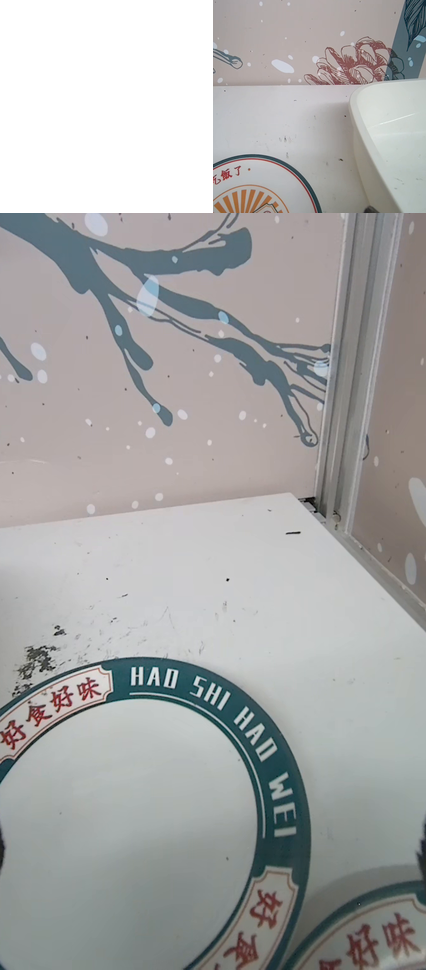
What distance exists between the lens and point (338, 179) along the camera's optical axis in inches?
9.47

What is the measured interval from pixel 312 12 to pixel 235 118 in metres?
0.29

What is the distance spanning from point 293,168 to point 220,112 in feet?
0.75

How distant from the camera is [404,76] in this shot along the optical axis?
1.759ft

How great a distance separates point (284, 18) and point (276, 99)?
18.5 centimetres

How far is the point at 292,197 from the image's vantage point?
0.20 metres

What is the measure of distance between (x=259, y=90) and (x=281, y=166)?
0.858ft

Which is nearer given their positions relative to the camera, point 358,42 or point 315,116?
point 315,116

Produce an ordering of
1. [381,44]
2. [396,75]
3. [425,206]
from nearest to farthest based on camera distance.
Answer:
1. [425,206]
2. [381,44]
3. [396,75]

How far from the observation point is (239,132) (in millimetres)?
297

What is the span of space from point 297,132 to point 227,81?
289 mm

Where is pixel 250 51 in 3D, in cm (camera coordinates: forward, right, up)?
(43.1, -18.5, 13.8)

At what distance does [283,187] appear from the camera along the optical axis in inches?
8.22

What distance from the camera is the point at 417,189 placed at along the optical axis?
0.24m

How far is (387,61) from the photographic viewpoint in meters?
0.51

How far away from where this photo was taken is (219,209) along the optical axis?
17.4cm

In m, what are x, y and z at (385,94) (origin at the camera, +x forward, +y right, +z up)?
(0.299, 0.097, 0.016)

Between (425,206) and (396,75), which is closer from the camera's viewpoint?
(425,206)

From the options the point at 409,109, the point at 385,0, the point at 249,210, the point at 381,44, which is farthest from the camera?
the point at 381,44

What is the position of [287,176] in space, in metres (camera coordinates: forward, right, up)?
(0.220, -0.043, -0.088)

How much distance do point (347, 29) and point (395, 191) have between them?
0.40 m

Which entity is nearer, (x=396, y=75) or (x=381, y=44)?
(x=381, y=44)

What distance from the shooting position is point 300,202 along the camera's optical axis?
195 millimetres
